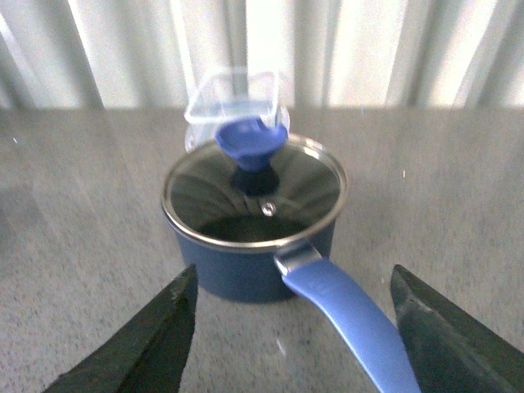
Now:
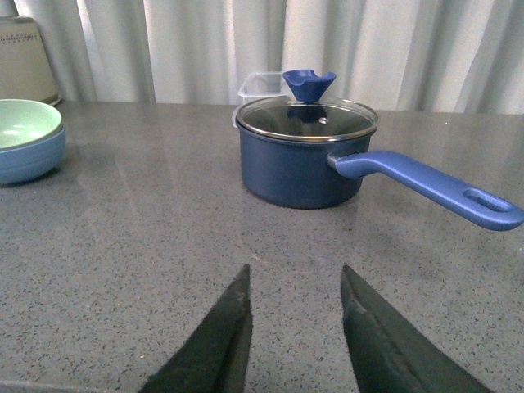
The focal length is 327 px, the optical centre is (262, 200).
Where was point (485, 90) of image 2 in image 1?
[491, 75]
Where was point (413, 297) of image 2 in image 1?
out of view
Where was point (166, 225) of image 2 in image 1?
[79, 346]
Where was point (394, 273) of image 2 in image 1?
out of view
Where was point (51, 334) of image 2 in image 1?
out of view
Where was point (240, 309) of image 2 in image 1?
on the gripper
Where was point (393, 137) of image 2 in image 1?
[377, 155]
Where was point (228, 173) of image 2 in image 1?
[169, 237]
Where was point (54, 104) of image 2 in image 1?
out of view
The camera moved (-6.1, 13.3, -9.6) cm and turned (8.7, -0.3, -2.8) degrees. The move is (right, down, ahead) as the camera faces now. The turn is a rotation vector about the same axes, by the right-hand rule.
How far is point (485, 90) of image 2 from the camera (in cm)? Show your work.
Match in image 1: (491, 75)
Lens distortion: small
Corrected for the turn = (491, 75) rotated by (-8.7, 0.3, 2.8) degrees = (488, 140)
Shift in y = 140 − 90 = 50 px
Pixels from centre = 140 − 200 = -60 px
Depth = (focal length × move down − pixels from centre × move ahead) / shift = (327 × 13.3 − (-60) × (-9.6)) / 50 = (4349.1 − 576) / 50 = 3773.1 / 50 = 75.5 cm
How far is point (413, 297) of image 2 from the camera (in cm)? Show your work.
Match in image 1: out of view, so can't triangulate
Depth by eye ≈ 26.9 cm
